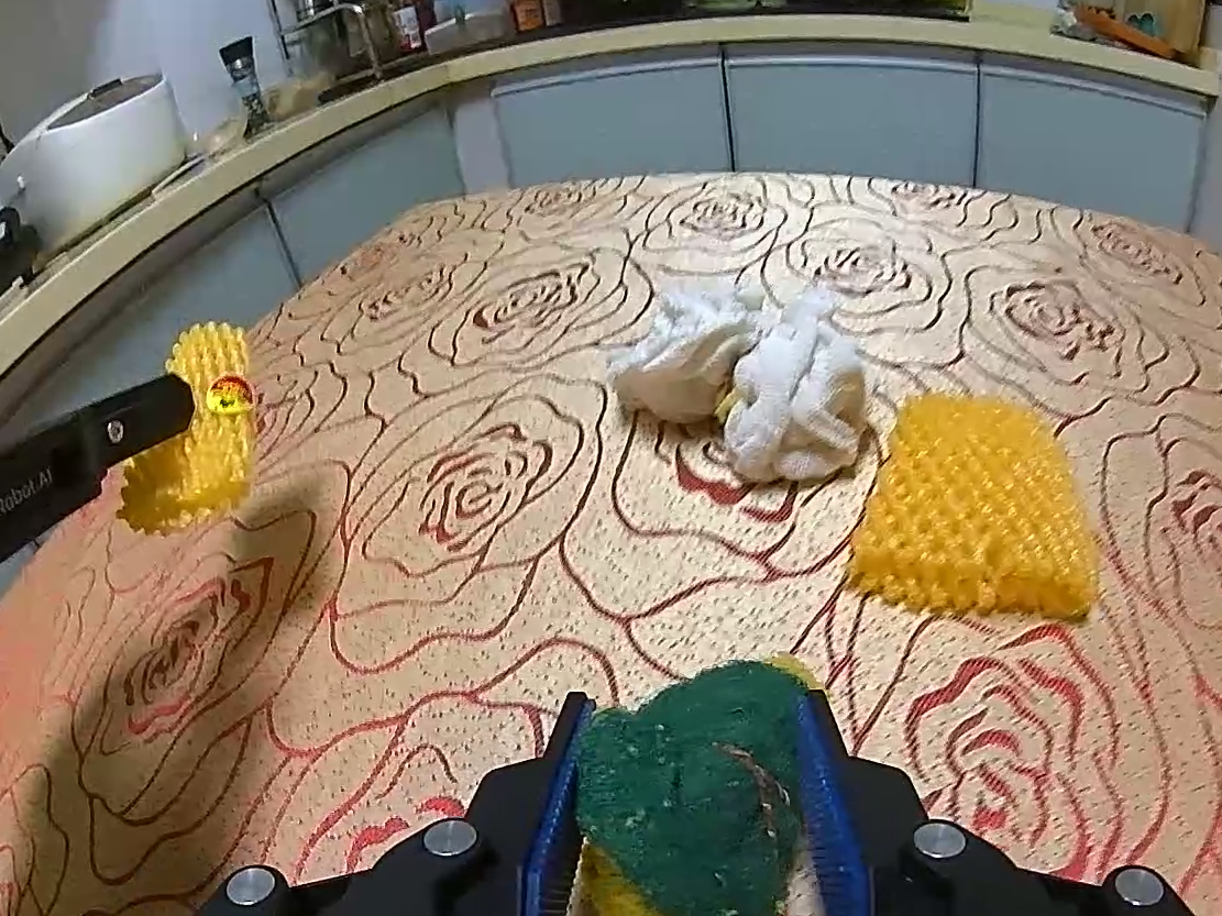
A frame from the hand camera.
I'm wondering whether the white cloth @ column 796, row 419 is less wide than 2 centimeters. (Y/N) N
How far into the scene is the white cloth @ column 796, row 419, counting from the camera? 191 millimeters
